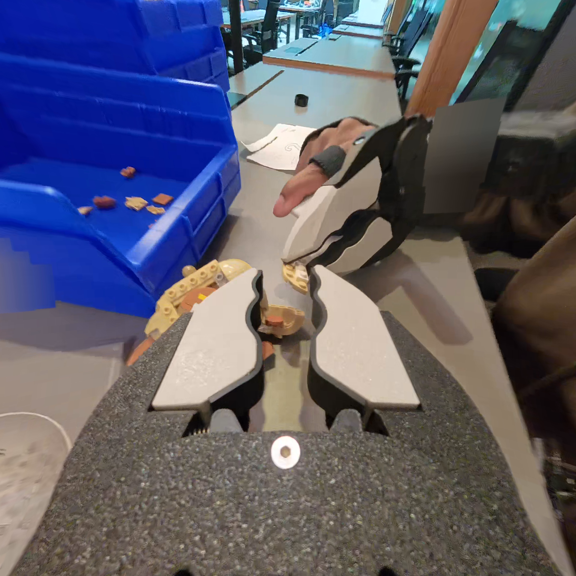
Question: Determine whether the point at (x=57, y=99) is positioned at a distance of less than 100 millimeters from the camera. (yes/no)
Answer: No.

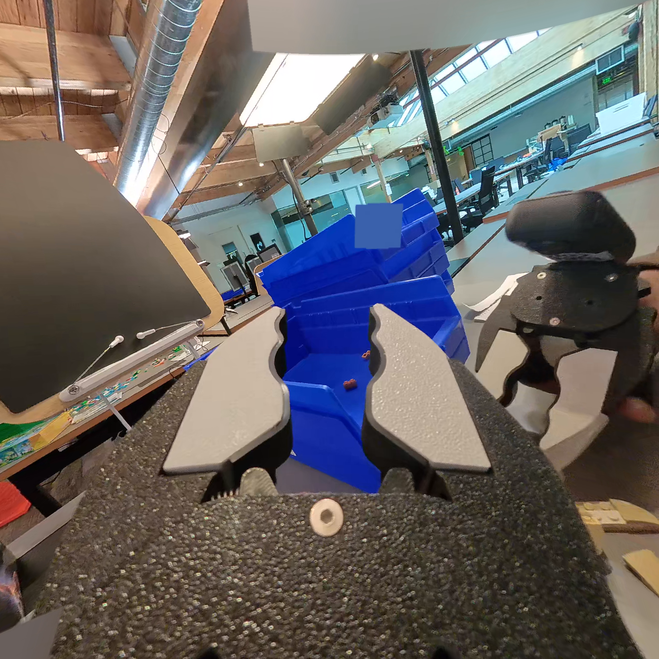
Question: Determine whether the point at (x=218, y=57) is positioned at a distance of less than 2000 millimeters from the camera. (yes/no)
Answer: No.

